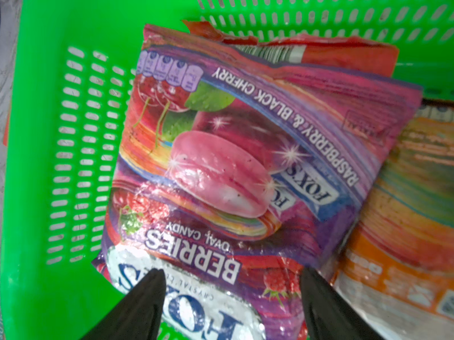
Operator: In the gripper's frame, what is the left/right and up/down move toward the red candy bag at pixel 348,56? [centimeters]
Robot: 5.2 centimeters right, then 9.2 centimeters up
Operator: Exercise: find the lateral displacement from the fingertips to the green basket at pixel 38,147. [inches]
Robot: 4.2 inches left
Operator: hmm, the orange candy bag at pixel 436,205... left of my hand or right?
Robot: right
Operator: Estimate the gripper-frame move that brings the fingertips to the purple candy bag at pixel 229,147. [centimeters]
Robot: 0.2 centimeters left, then 5.9 centimeters up, then 1.4 centimeters forward
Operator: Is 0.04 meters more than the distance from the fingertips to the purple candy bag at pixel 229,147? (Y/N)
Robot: N
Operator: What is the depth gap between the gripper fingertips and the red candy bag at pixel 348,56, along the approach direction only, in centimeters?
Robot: 3.7 centimeters
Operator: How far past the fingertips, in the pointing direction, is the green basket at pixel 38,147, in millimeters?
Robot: 35 millimeters
